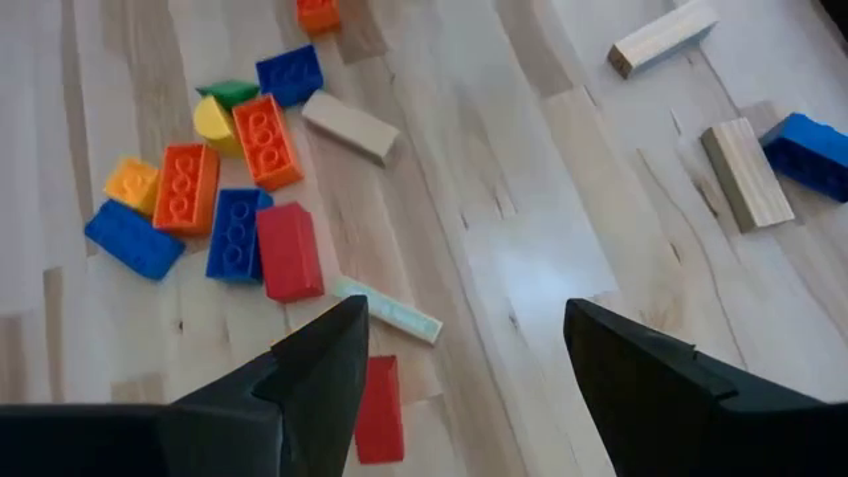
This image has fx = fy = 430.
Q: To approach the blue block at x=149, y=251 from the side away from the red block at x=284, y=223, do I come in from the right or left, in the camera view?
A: Left.
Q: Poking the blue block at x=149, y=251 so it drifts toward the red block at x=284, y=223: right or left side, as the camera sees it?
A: Left.
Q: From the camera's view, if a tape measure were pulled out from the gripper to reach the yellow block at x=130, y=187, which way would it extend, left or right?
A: Left.
